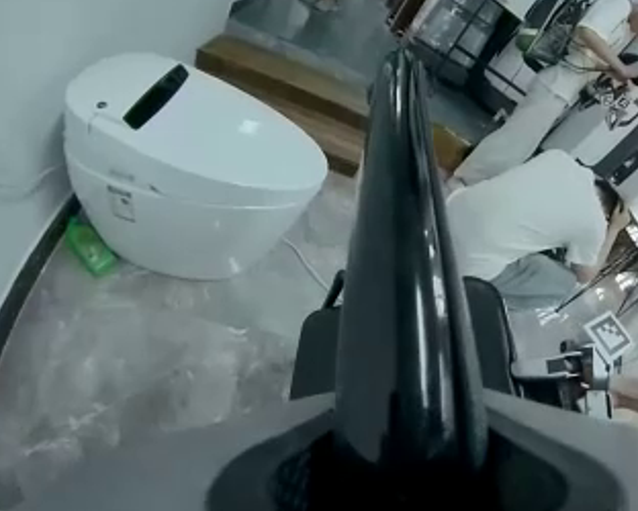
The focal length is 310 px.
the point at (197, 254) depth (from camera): 893 mm
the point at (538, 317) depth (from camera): 1519 mm
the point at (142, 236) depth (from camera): 812 mm
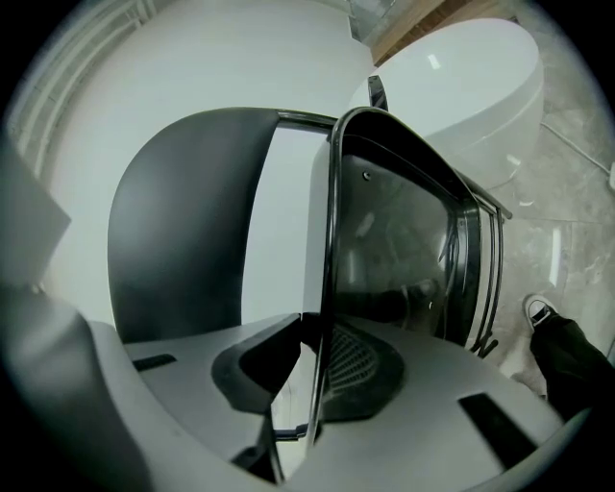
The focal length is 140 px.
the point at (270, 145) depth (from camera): 513 mm
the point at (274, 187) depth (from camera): 539 mm
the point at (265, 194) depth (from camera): 526 mm
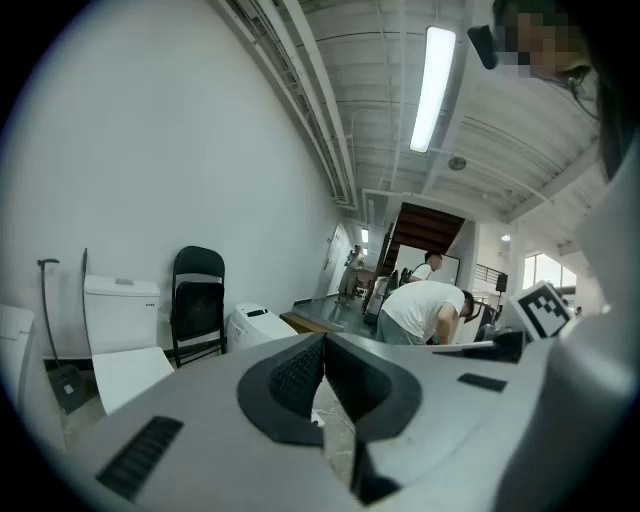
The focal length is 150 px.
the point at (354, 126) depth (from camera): 1597 mm
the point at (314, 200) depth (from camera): 2411 mm
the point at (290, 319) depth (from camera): 2256 mm
